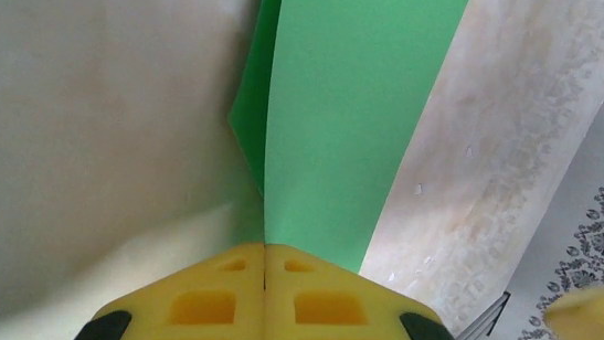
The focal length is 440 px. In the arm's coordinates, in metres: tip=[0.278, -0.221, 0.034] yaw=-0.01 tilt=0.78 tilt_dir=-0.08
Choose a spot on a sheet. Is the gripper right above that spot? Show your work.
Sheet: at (379, 49)
Where the gripper would land: (207, 218)
Error right in the picture ≈ 0.062 m
Error up in the picture ≈ 0.029 m
Picture right, in the arm's axes = (cos(yaw), sin(yaw)) = (cos(-0.01), sin(-0.01)) = (1.000, -0.010)
Picture up, in the arm's axes = (-sin(yaw), cos(yaw)) = (0.010, 1.000)
Move = error right × picture right + error up × picture up = 0.062 × (1.000, -0.010) + 0.029 × (0.010, 1.000) = (0.062, 0.028) m
Target = tip + move = (0.278, -0.221) + (0.062, 0.028) = (0.340, -0.193) m
Distance to move = √(0.062² + 0.028²) = 0.068 m
Lined up (within 0.02 m)? 0.068 ≥ 0.02, so no
